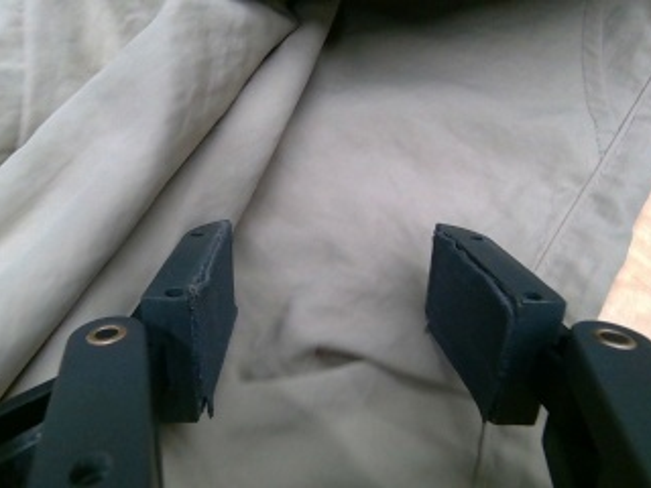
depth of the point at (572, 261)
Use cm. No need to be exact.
11 cm
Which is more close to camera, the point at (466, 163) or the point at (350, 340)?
the point at (350, 340)
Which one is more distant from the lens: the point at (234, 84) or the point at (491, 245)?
the point at (234, 84)
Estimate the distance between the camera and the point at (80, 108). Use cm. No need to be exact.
11 cm
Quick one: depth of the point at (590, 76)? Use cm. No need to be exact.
15 cm
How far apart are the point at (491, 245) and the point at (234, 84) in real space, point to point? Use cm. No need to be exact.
8 cm
